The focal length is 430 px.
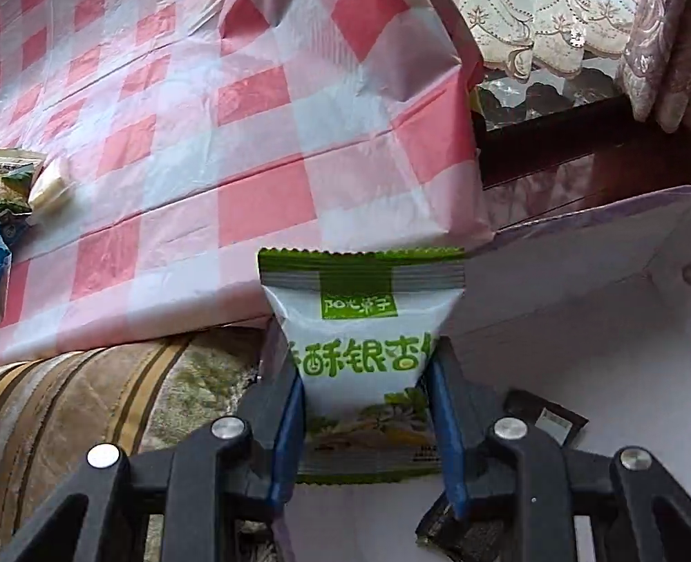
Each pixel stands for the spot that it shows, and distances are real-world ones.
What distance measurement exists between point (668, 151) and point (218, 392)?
1293 mm

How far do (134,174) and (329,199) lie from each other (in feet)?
0.519

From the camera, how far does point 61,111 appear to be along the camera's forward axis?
37.3 cm

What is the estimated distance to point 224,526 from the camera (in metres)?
0.061

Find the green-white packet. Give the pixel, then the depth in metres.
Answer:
(361, 342), 0.110 metres

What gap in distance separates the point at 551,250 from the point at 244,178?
19.5 centimetres

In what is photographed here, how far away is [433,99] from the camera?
22.4cm

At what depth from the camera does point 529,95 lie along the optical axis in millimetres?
954

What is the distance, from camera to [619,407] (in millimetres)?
259

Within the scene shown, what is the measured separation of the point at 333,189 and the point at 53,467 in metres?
0.196

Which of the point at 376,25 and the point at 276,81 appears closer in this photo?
the point at 376,25

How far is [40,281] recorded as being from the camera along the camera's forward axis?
0.248 metres

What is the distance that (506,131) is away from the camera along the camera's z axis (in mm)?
961

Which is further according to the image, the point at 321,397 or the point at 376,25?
the point at 376,25

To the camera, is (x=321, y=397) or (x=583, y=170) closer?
(x=321, y=397)

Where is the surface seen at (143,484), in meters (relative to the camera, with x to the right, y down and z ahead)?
(-0.040, 0.041, 0.071)

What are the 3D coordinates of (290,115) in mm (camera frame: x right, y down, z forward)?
(-38, -110, 269)

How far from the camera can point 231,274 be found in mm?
211
